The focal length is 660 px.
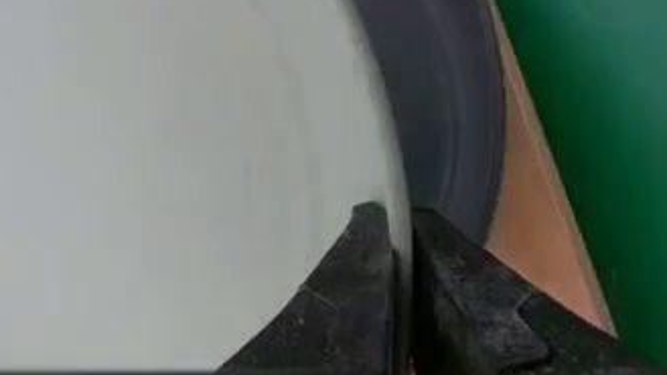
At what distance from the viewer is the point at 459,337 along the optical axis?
71mm

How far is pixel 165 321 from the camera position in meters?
0.14

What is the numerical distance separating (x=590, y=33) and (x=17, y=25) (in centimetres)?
16.6

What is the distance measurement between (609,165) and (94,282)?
15.0 centimetres

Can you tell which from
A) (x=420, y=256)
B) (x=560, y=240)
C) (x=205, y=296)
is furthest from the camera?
(x=560, y=240)

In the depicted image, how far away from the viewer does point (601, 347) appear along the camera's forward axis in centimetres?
6.2

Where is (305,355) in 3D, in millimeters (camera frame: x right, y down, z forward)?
(-3, 16, 62)

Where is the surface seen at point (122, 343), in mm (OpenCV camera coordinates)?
(-47, 34, 148)

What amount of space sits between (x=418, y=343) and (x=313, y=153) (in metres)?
0.04

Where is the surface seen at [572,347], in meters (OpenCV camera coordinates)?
(0.023, 0.015, 0.063)

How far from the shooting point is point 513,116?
0.17 m

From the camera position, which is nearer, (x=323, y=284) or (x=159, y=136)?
(x=323, y=284)

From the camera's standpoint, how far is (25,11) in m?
0.13

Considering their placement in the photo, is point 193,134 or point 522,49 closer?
point 193,134

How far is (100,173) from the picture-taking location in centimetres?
13.6

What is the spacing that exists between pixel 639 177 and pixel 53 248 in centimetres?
16.1

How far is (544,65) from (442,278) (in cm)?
15.7

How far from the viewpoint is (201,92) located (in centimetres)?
12.0

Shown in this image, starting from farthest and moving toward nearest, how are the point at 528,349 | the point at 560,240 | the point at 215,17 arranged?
the point at 560,240 > the point at 215,17 > the point at 528,349

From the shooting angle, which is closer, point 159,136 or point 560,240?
point 159,136

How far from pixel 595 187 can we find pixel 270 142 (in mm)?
126

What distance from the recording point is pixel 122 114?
12.8 centimetres

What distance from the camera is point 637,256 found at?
193 millimetres
